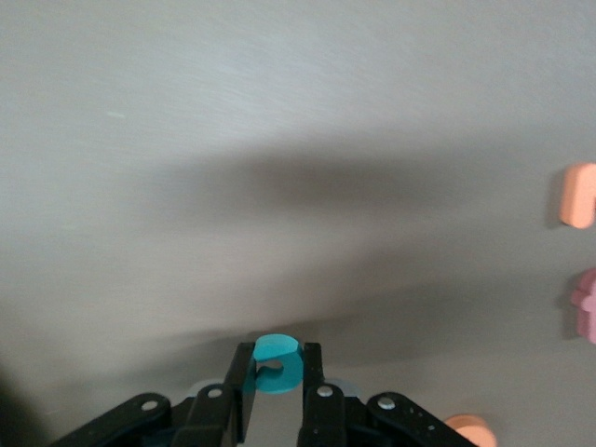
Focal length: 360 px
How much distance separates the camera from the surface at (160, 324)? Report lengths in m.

0.163

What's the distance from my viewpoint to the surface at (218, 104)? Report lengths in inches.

5.5

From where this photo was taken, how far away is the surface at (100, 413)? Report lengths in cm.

17.3

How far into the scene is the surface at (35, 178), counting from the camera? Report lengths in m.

0.148

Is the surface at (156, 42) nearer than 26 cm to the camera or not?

yep

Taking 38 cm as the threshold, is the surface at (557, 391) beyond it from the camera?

nope

